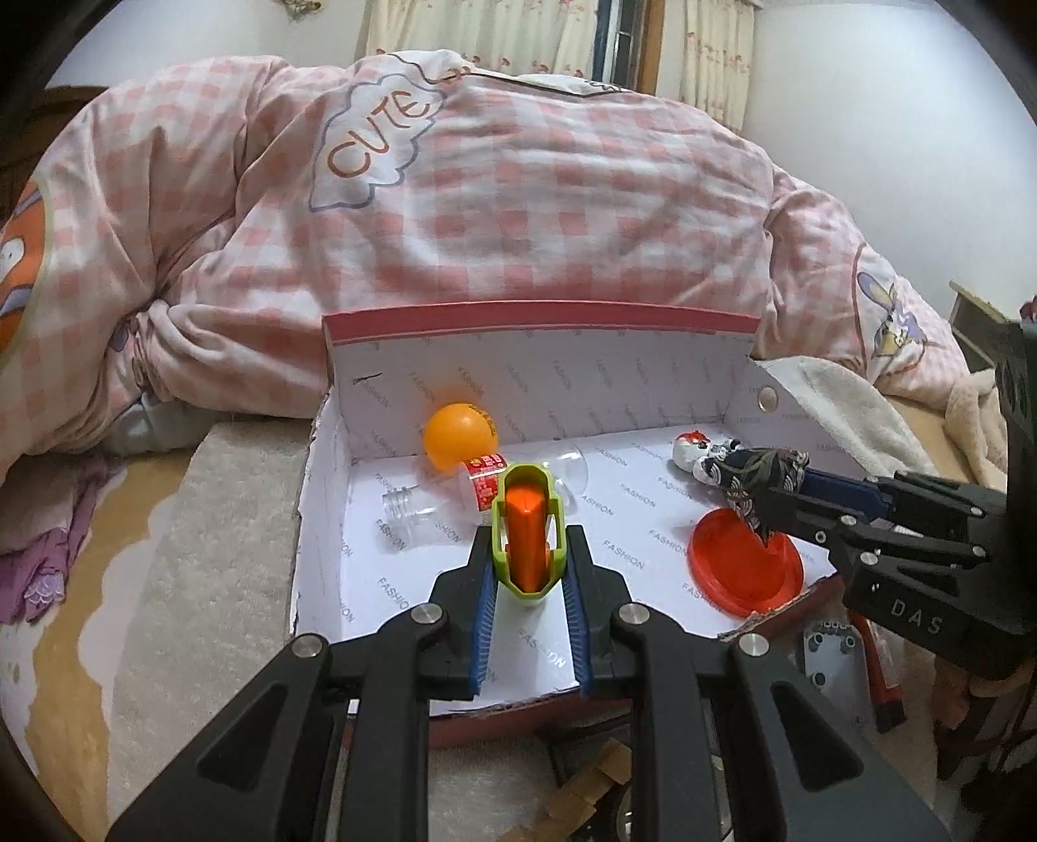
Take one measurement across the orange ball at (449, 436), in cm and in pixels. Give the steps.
True size ≈ 3.7 cm
Opposite edges: (424, 446), (492, 420)
Size in pixels = √((492 - 424)² + (446 - 420)²) = 73 px
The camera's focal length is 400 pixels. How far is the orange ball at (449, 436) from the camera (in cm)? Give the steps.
Distance = focal length · true size / size in pixels = 400 · 3.7 / 73 = 20.3 cm
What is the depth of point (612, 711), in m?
0.111
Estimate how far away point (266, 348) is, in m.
0.197
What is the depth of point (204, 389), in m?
0.196
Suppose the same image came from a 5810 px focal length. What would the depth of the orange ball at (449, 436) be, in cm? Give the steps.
Distance = focal length · true size / size in pixels = 5810 · 3.7 / 73 = 294.5 cm
